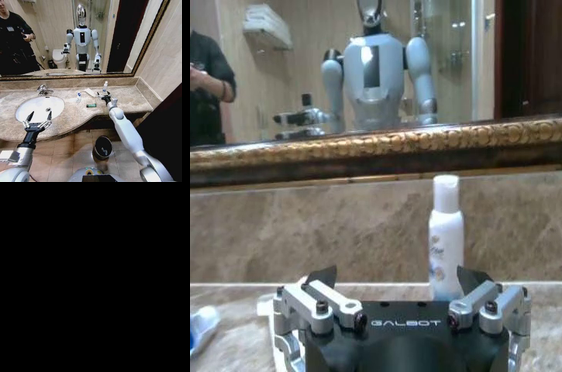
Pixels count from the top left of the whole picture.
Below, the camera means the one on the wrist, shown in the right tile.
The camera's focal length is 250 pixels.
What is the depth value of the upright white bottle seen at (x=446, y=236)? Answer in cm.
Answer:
27.0
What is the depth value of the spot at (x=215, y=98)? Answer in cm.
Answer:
142.3
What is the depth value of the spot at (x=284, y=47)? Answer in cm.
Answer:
246.7
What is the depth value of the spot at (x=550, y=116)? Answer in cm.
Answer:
32.3
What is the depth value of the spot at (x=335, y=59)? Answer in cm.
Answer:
120.4
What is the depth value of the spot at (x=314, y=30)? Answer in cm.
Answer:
259.1
